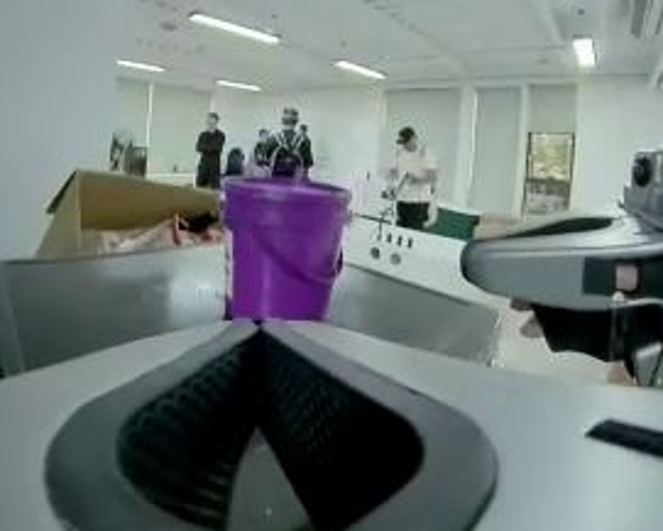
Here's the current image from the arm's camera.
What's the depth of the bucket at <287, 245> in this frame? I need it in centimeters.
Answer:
Somewhere near 41.2 cm.
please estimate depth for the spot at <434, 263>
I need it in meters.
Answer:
About 3.458 m.
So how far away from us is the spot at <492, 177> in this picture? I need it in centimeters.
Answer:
Approximately 592.9 cm.
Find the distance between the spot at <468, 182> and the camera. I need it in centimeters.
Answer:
Looks like 610.0 cm.
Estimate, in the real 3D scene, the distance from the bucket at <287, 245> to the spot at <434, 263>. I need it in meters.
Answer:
It's about 3.196 m.
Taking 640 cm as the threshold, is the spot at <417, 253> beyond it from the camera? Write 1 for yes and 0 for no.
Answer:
0
